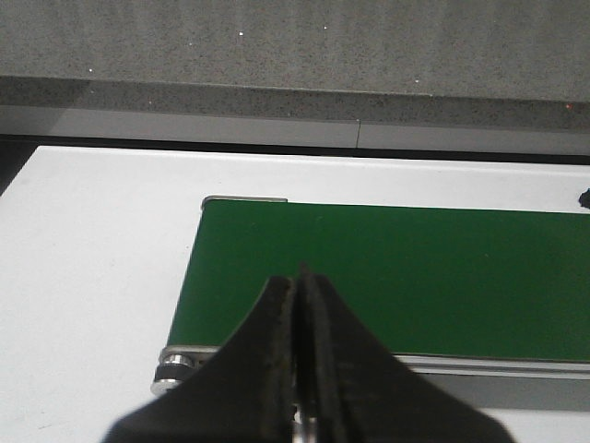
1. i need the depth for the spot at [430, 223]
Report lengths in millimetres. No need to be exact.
404 mm.
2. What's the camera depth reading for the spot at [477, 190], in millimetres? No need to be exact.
546 mm.
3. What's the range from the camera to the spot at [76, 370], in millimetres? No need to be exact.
363 mm.
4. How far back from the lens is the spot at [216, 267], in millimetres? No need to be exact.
361 mm.
